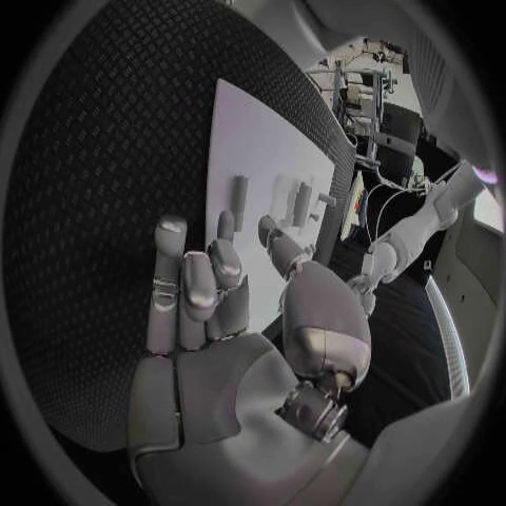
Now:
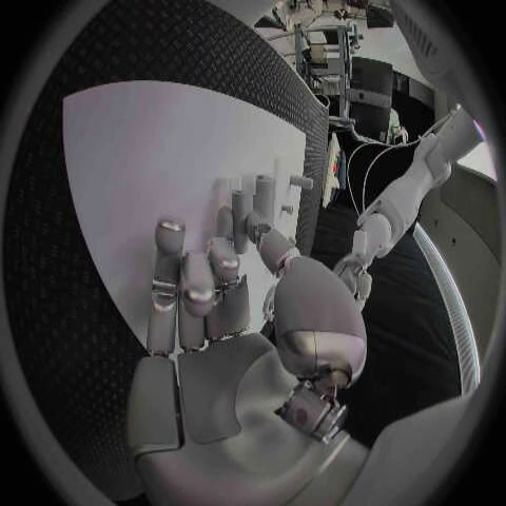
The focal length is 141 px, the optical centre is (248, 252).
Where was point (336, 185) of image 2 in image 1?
[356, 222]
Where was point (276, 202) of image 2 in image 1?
[305, 211]
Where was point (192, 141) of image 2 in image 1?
[270, 145]
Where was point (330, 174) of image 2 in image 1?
[351, 210]
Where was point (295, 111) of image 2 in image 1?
[329, 145]
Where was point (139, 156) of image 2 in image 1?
[245, 139]
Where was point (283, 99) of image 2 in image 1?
[321, 134]
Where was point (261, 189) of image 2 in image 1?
[303, 190]
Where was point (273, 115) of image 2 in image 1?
[314, 144]
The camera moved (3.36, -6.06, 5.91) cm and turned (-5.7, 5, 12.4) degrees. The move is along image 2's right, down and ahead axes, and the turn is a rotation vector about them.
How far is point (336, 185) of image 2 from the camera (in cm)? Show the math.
Same point in image 1: (356, 222)
Lens distortion: too large to triangulate
Depth by eye ≈ 133.9 cm
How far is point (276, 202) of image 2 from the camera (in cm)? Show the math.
Same point in image 1: (305, 211)
Lens distortion: too large to triangulate
Depth by eye ≈ 22.3 cm
